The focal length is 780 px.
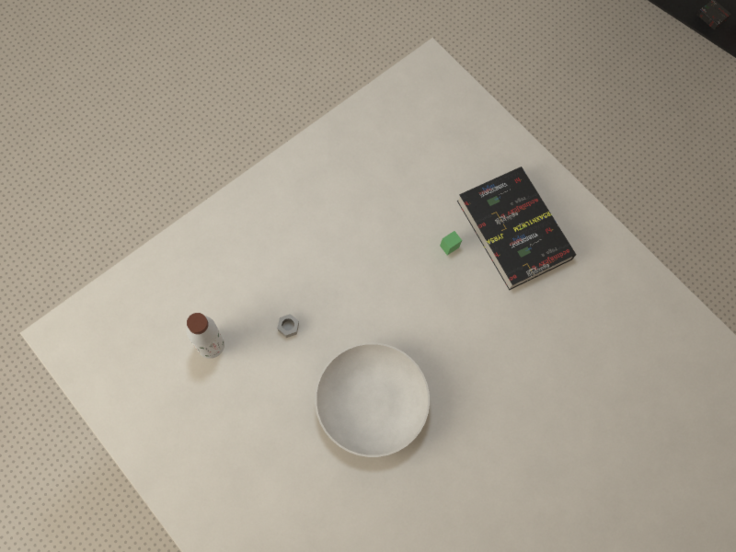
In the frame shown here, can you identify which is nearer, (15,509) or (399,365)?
(399,365)

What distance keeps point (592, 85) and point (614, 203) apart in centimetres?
42.7

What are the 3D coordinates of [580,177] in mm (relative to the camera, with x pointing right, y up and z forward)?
(669, 310, 2445)

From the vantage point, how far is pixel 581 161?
96.97 inches

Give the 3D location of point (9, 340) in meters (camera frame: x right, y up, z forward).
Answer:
(-1.012, -0.183, 2.200)

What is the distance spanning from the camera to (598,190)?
7.976ft

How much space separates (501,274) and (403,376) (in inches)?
9.87

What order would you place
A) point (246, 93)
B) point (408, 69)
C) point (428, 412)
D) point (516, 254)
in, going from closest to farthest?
point (428, 412) < point (516, 254) < point (408, 69) < point (246, 93)

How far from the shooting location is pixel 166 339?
127.9 cm

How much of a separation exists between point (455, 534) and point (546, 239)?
1.676 feet

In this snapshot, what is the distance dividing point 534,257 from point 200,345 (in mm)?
574

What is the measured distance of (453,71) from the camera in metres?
1.472

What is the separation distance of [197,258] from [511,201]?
21.72 inches

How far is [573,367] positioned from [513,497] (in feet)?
0.775

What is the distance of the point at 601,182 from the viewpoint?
244.1 cm

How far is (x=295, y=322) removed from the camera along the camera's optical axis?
1.280m

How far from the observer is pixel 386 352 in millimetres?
1257

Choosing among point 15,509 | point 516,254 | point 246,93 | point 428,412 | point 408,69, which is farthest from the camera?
point 246,93

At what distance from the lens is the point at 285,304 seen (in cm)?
130.7

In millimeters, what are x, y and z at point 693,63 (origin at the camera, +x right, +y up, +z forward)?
(1087, 712, 2603)

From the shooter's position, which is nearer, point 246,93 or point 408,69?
point 408,69

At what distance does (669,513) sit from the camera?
4.000 feet
